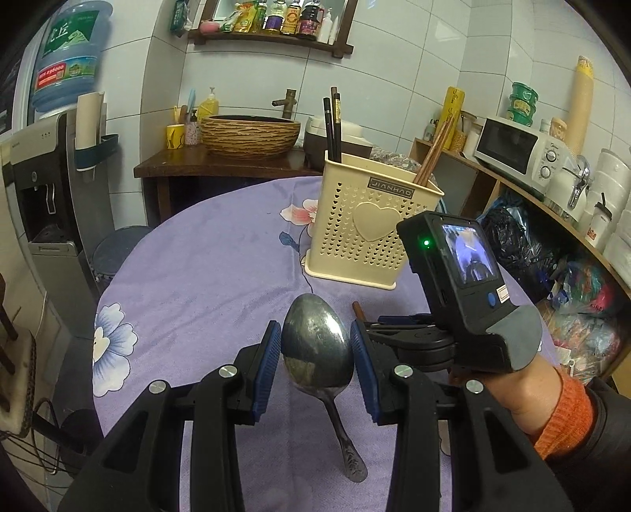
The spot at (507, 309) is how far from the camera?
11.7 cm.
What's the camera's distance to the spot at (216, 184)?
99.6 cm.
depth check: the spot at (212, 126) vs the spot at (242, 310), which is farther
The spot at (212, 126).
